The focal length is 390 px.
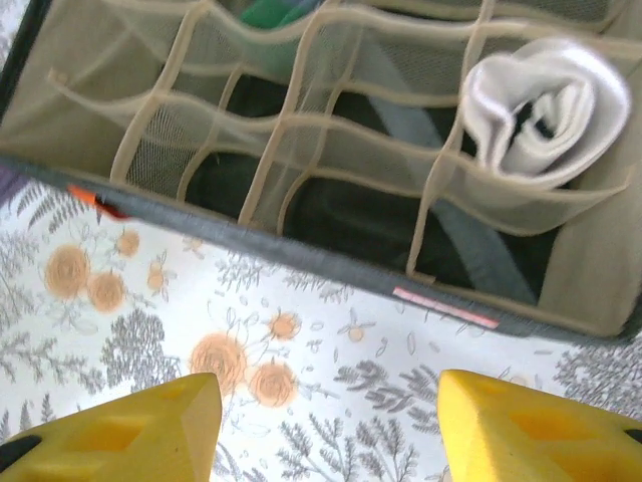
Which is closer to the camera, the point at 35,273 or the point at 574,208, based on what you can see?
the point at 574,208

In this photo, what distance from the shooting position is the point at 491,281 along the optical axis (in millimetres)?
235

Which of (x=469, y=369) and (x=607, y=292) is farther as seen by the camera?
(x=469, y=369)

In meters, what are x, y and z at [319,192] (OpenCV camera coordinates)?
(-0.003, -0.033, 0.266)

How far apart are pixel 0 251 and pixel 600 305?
0.413 meters

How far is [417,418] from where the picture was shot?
236mm

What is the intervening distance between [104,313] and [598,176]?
0.321 m

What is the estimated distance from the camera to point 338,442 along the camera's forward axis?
0.243 meters

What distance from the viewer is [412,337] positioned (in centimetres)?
24.4

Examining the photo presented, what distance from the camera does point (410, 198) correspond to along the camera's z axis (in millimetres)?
253

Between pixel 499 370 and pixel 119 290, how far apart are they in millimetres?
268

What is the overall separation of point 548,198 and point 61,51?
268 mm

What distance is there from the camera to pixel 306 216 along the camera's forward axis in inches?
10.49

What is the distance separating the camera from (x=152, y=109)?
8.39 inches

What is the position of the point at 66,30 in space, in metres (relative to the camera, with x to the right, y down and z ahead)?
(-0.147, -0.120, 0.221)

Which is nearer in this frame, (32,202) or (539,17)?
(539,17)

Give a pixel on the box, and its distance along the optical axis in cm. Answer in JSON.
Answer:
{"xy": [331, 263], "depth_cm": 16.4}

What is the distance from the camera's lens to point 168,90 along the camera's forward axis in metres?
0.214
